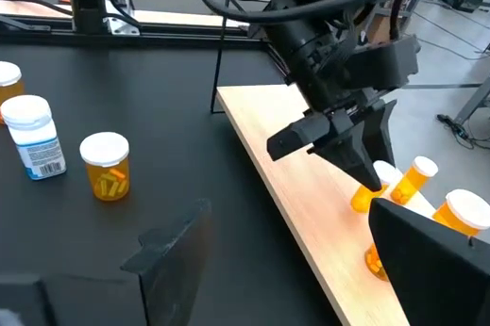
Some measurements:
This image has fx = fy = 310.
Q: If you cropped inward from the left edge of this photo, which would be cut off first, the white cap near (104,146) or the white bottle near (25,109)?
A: the white bottle
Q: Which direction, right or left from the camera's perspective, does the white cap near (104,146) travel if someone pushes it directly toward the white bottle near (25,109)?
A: left
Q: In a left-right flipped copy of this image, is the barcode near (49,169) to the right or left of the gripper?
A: right
